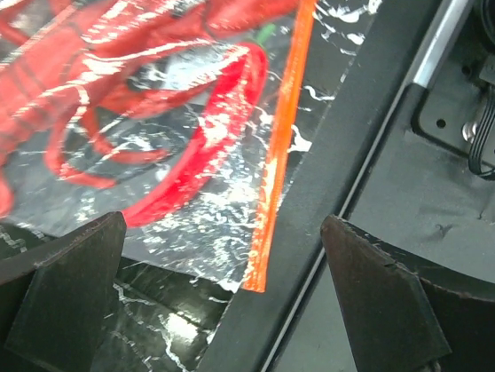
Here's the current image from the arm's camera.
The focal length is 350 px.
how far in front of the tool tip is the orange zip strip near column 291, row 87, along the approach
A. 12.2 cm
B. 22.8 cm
A
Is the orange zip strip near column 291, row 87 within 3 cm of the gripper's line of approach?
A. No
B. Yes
A
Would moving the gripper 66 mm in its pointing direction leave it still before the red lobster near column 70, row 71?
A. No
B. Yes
B
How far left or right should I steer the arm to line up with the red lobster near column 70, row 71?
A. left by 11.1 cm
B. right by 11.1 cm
A
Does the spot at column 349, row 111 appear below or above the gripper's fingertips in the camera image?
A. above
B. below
A
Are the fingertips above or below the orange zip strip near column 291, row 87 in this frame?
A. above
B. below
B
